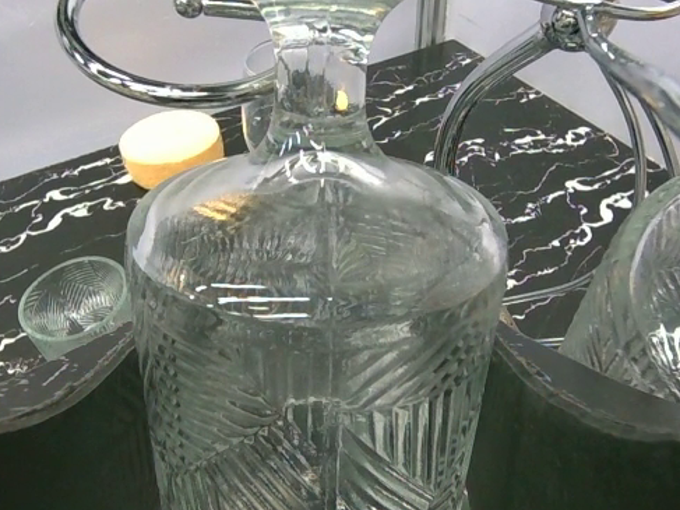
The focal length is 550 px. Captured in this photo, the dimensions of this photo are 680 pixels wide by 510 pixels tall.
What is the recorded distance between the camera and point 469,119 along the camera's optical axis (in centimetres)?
65.6

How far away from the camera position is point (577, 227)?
20.70 inches

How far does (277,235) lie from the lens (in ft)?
0.29

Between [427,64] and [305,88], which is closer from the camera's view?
[305,88]

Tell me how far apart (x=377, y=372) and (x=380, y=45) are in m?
0.78

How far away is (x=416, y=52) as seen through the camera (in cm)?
77.7

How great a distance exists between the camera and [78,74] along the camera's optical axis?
2.029ft

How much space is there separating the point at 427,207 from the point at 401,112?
60.2cm

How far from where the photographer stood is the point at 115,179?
598mm

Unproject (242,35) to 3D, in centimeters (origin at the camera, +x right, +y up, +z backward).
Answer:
(-12.4, 27.9, -68.2)

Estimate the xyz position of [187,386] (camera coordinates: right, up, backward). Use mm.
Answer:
(-26, -23, -95)

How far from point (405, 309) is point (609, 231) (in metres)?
0.50

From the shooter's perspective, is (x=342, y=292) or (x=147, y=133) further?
(x=147, y=133)

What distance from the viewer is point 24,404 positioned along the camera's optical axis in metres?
0.08

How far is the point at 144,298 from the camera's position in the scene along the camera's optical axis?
0.09 metres

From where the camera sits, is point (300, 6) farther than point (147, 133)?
No

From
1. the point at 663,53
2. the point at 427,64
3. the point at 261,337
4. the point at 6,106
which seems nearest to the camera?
the point at 261,337

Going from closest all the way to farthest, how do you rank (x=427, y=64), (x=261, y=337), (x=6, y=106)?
(x=261, y=337) → (x=6, y=106) → (x=427, y=64)

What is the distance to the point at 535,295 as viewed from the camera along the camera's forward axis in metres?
0.47

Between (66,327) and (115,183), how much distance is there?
0.910 feet

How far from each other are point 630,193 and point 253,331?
1.863 ft

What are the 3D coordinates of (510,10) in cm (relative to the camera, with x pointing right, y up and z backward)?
(21.5, 30.9, -68.4)
